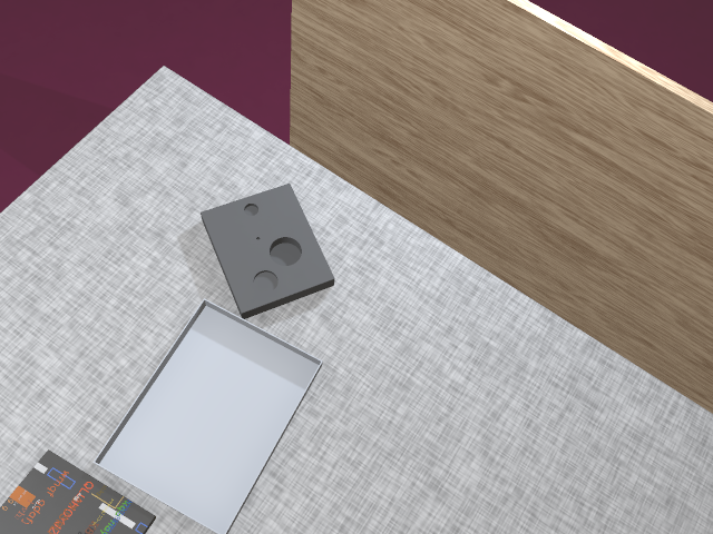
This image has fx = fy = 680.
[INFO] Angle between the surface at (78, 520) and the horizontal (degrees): 8°
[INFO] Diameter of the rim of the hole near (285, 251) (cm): 4.3 centimetres
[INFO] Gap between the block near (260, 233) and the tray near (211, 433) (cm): 0.4 centimetres
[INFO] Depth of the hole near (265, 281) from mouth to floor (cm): 0.5 centimetres
